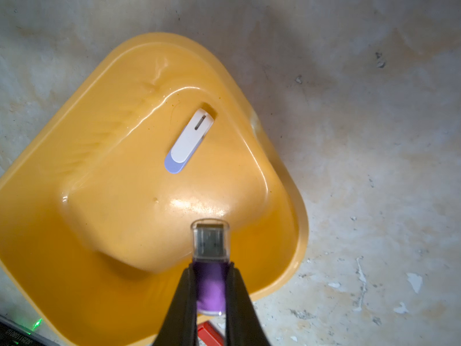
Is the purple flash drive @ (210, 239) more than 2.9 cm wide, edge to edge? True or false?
False

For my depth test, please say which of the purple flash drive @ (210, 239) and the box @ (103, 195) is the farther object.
The box

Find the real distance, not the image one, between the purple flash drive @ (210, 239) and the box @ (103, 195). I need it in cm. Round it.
17 cm

